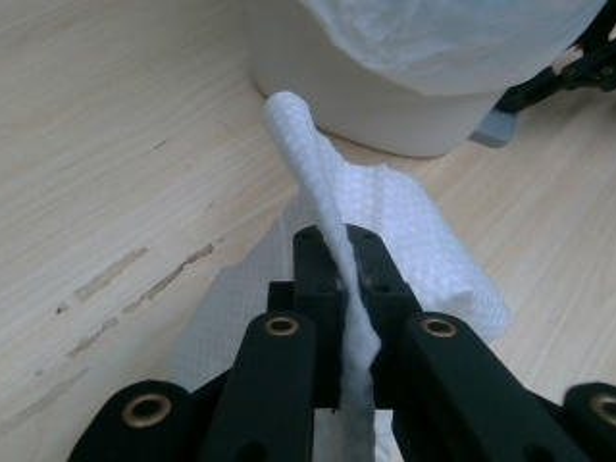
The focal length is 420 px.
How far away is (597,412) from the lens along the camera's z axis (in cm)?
5.5

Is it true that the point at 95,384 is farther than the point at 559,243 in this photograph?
No

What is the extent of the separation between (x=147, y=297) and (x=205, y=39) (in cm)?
21.9

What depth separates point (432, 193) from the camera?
0.293 meters

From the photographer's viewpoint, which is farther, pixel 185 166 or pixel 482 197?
pixel 482 197

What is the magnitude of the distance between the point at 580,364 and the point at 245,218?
218mm

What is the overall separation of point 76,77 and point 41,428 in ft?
0.757

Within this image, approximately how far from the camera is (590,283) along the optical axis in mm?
278

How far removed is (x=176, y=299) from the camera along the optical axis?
22.8cm

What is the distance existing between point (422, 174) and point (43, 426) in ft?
0.879

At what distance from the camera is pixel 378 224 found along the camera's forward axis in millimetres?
144

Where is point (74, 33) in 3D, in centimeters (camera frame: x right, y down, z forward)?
(-18.0, -15.2, 31.5)

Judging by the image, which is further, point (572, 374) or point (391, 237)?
point (572, 374)

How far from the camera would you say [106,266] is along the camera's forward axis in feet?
0.756

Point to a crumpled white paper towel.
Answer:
(428, 239)

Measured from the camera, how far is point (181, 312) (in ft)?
0.738

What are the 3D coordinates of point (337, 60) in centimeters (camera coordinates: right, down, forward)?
(1.8, -10.1, 24.9)

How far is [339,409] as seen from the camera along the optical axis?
3.29 inches
